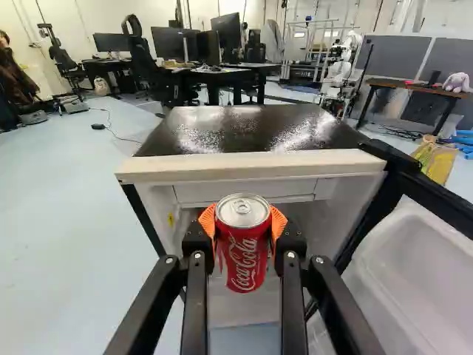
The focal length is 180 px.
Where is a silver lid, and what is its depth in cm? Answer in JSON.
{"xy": [239, 210], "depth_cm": 17.5}
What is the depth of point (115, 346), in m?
0.076
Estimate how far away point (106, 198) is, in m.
1.375
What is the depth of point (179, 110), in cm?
52.0
